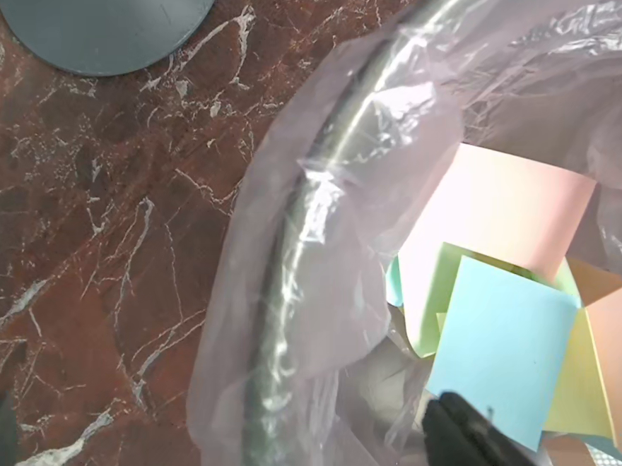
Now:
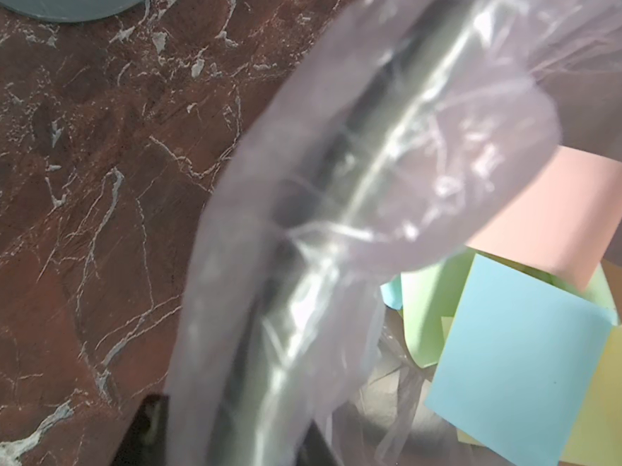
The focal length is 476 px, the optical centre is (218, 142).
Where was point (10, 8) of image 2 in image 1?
[57, 67]
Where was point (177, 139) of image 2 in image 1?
[199, 170]
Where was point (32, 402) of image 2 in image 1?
[76, 411]
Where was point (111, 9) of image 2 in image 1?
[140, 63]
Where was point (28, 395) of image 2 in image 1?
[73, 405]
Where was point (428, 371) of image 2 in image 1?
[428, 360]
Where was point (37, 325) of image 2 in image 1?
[80, 340]
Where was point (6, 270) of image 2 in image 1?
[53, 291]
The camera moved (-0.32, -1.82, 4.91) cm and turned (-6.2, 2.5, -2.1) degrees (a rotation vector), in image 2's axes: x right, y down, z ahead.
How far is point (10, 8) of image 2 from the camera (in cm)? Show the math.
In image 1: (57, 67)
Lens distortion: small, but non-square pixels can throw off triangulation
Depth ≈ 32.5 cm
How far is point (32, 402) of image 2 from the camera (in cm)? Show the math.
In image 1: (76, 411)
Lens distortion: small, but non-square pixels can throw off triangulation
Depth ≈ 31.7 cm
